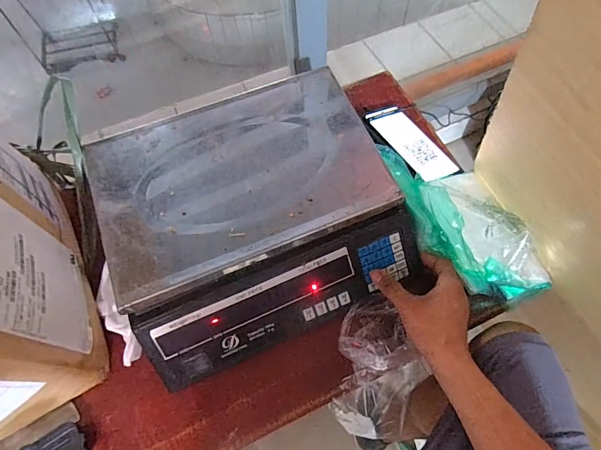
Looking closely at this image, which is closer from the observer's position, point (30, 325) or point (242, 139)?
point (30, 325)

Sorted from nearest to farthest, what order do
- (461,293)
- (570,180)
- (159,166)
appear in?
(570,180) → (461,293) → (159,166)

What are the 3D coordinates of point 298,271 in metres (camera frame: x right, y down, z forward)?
(-0.002, 0.055, 0.457)

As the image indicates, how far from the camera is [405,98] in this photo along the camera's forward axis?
2.204 ft

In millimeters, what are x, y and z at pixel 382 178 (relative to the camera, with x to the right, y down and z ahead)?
(102, -58, 469)

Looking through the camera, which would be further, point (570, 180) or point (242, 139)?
point (242, 139)

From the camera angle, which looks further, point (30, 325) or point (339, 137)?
point (339, 137)

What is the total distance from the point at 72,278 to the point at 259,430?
287 millimetres

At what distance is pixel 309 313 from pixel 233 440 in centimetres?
16.8

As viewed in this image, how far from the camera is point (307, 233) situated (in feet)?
1.47

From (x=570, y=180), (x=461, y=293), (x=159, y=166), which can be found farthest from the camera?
(x=159, y=166)

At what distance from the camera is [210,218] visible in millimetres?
455

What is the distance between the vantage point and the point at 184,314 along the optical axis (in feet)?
1.44

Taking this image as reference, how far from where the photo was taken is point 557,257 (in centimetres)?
46.8

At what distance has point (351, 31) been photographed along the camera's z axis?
2434mm

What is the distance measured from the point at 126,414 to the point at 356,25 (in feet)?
8.12

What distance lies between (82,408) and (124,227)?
228 mm

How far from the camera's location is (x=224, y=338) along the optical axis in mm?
459

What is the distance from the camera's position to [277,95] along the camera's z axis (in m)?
0.53

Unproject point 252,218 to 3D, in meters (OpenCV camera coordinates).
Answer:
(-0.054, -0.008, 0.451)

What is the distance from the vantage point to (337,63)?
1.27 meters

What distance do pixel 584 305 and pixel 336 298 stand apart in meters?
0.31

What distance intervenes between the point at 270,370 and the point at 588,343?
420 mm
